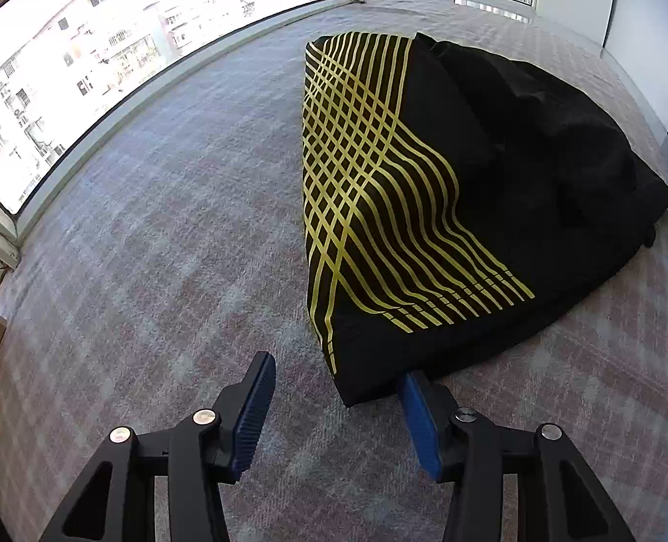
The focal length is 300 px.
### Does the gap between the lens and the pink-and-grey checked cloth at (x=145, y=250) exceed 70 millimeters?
Yep.

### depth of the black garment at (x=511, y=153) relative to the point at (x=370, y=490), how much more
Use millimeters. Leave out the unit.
57

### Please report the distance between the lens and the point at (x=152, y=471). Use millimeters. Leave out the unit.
56

